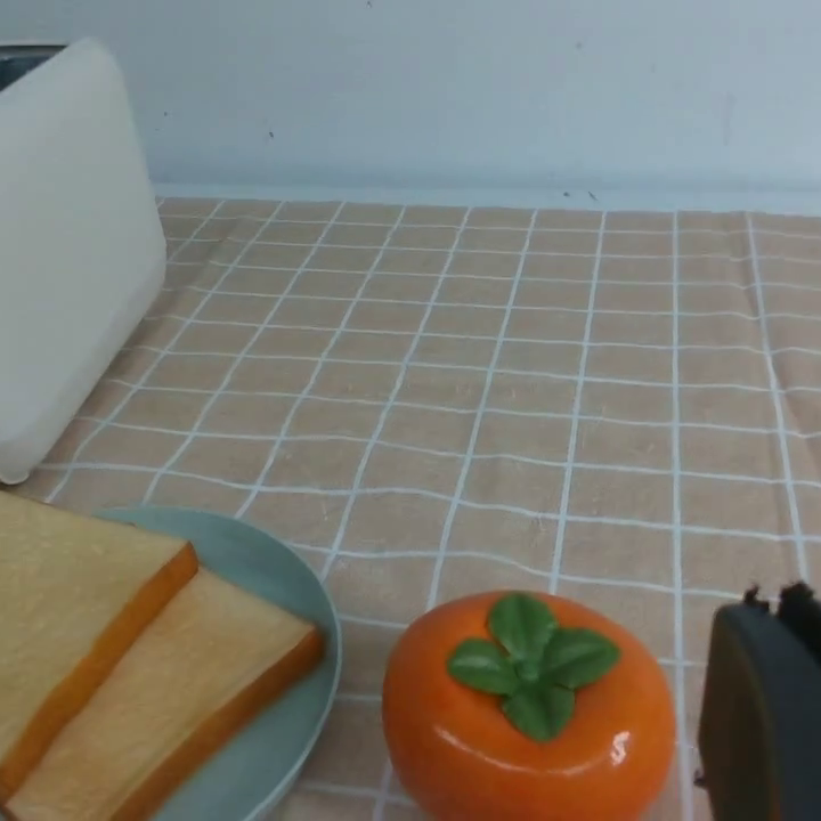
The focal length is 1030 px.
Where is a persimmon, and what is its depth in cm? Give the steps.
Pixel: (526, 693)
Edges: (382, 706), (672, 706)
Size in the image = 672 - 382 = 290 px
Physical size ≈ 8.6 cm
Depth = focal length × physical size / size in the image = 1030 × 8.6 / 290 = 30.5 cm
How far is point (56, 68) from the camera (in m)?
0.512
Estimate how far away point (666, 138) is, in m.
0.713
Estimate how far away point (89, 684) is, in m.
0.361
